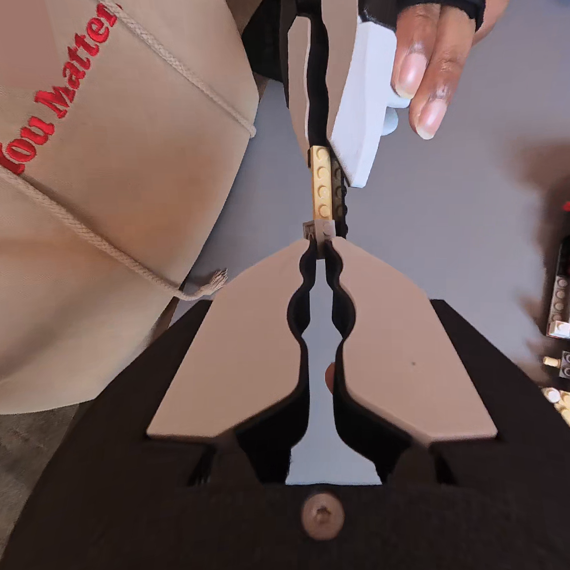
the worktop located at 473,208 camera depth	10.0 inches.
less depth (pixel 427,487 vs pixel 527,317)	Pixel 427,487.
pixel 371,133 z distance from camera	5.1 inches.
depth at pixel 102,76	9.2 inches.
